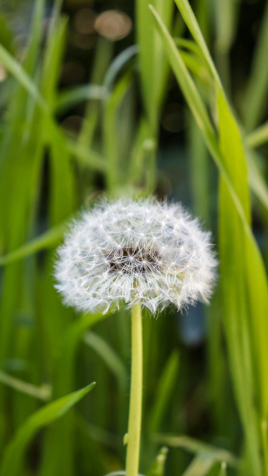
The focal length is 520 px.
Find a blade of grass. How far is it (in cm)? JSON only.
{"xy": [112, 130], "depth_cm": 20.4}
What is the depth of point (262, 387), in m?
0.151
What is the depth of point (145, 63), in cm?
18.1
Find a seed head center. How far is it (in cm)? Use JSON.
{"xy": [133, 261], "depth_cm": 13.1}
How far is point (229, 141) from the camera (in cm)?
14.4
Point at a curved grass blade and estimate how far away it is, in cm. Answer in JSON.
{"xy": [164, 392], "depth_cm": 17.2}
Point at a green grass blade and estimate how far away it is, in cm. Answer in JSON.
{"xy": [197, 112], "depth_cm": 14.3}
